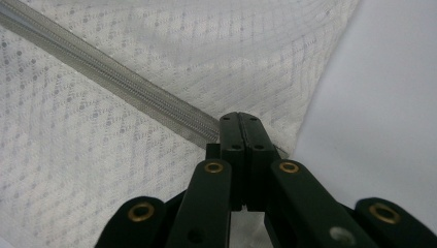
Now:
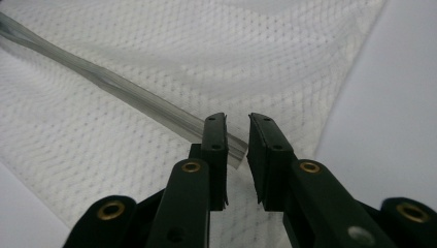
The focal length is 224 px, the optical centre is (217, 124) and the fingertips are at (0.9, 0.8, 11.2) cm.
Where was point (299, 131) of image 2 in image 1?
[283, 107]
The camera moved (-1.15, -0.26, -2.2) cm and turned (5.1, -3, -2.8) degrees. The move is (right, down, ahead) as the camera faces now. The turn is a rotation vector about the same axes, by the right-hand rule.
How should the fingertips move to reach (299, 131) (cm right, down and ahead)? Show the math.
Match in image 1: (283, 107)
Lens distortion: small
Without the rotation = (283, 107) rotated by (-5.1, 3, 2.8) degrees = (296, 130)
Parallax in x = 296 - 299 = -3 px, too small to triangulate
Depth ≈ 14.0 cm
Right of the camera = (x - centre x) · depth / focal length = (299 - 217) · 14.0 / 224 = 5.1 cm
Down from the camera = (y - centre y) · depth / focal length = (131 - 124) · 14.0 / 224 = 0.4 cm
From the fingertips = (right, down, depth) - fingertips = (5.1, 0.4, 14.0) - (0.9, 0.8, 11.2) = (4.2, -0.4, 2.8) cm
If I closed now, would that point be between the fingertips? no
